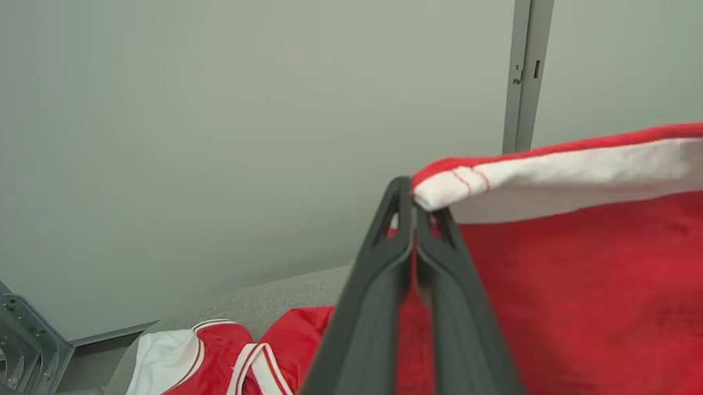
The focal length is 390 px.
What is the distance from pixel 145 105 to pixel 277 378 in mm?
377

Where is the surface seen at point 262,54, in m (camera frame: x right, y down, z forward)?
(-0.114, -0.187, 0.509)

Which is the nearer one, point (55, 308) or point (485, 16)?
point (485, 16)

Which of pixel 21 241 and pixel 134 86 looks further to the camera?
pixel 21 241

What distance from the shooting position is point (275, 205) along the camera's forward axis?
673 millimetres

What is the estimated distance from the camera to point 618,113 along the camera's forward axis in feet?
2.06

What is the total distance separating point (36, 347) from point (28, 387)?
0.226ft

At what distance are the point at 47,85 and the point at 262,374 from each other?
42.6cm

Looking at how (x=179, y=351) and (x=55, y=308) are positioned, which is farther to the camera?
(x=55, y=308)

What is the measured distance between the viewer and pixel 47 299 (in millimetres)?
735

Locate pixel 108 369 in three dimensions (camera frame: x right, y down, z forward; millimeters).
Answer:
(-448, 319, 783)

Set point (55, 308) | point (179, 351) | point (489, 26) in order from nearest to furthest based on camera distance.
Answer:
point (179, 351) < point (489, 26) < point (55, 308)

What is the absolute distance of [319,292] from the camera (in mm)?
467

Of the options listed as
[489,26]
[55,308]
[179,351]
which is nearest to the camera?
[179,351]

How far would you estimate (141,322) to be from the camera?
31.58 inches

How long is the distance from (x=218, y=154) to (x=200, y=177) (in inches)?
1.96

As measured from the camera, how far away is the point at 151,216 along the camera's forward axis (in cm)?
64.5

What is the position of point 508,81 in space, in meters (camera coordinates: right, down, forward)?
(0.250, -0.186, 0.581)

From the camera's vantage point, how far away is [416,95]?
23.16 inches

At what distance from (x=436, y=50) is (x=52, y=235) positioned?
65.8 centimetres

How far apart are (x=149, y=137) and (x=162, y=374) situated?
0.31m

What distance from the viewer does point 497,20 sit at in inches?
20.85

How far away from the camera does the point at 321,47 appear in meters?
0.52
